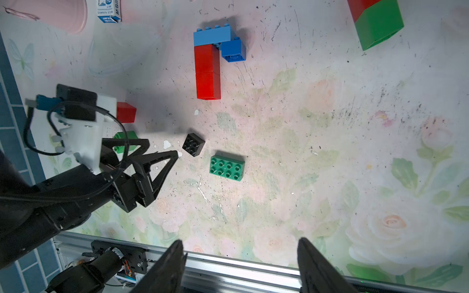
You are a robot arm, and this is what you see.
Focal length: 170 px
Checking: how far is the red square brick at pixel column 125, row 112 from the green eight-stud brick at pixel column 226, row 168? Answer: Close to 24.6 centimeters.
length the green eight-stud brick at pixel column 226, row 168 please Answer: Best guess, 6.4 centimeters.
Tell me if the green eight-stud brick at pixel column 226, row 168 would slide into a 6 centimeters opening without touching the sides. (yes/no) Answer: Yes
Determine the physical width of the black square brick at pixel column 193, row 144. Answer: Maybe 3.6 centimeters.
